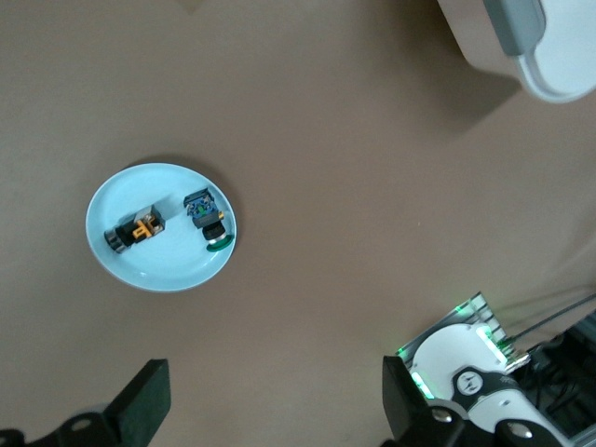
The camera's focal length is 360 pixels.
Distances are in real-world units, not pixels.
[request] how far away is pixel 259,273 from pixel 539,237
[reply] 49.8 cm.
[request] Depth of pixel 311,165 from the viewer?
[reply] 49.3 cm.
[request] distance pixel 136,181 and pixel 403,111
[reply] 36.2 cm.
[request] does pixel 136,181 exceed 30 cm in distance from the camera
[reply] Yes.
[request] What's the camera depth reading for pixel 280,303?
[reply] 57.9 cm.
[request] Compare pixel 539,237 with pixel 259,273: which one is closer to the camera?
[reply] Pixel 259,273.
